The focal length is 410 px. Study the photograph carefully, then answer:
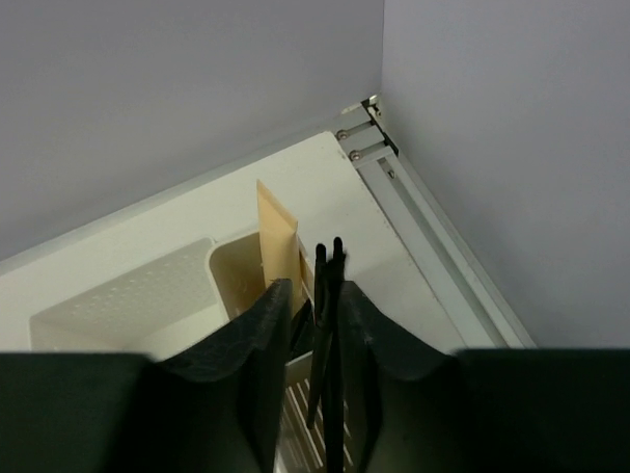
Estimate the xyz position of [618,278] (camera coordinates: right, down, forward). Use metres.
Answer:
(0.170, 0.023, 0.228)

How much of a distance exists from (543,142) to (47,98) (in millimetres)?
331

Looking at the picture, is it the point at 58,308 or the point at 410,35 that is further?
the point at 410,35

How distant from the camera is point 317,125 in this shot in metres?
0.424

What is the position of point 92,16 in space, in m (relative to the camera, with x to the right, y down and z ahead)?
(-0.141, -0.139, 0.253)

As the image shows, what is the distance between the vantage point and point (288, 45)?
1.097 ft

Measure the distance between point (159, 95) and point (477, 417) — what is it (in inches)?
13.55

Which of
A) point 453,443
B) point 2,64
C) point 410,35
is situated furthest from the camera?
point 410,35

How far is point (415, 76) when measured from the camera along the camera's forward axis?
0.343 metres

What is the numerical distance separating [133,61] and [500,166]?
272 millimetres

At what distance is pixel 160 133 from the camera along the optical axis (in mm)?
354

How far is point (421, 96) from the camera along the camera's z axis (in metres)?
0.347

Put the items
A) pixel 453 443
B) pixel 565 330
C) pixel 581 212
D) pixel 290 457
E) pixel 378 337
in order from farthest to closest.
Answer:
pixel 565 330 → pixel 581 212 → pixel 290 457 → pixel 378 337 → pixel 453 443

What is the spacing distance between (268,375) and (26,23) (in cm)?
27.0

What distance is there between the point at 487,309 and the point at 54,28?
363 millimetres

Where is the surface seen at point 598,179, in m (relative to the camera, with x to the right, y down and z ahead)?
(0.149, -0.030, 0.213)

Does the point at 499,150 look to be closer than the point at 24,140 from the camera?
Yes

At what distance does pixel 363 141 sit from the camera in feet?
1.348

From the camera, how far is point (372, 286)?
1.068ft

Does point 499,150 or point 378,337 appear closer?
point 378,337

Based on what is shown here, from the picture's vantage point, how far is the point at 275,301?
0.120m

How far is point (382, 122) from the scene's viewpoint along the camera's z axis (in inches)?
16.65

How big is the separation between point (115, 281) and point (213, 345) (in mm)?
187
